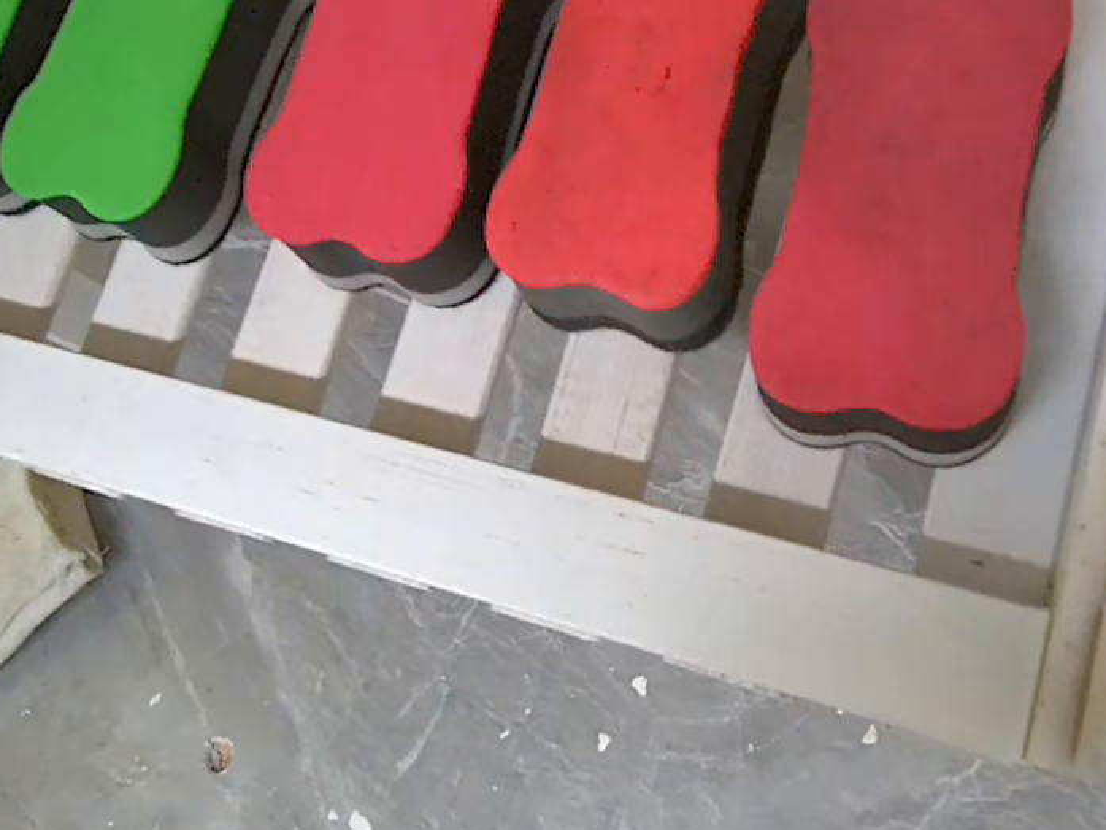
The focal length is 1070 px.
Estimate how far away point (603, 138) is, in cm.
16.5
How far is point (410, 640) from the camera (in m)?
0.319
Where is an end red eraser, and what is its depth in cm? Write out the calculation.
Pixel: (938, 35)
Edge pixels: (797, 180), (1023, 213)
Size in the image = √((1023 - 797)² + (213 - 180)²) = 228 px
Actual size ≈ 3.2 cm
Depth = focal length · actual size / size in the image = 1070 · 3.2 / 228 = 15.0 cm
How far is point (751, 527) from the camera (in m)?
0.169
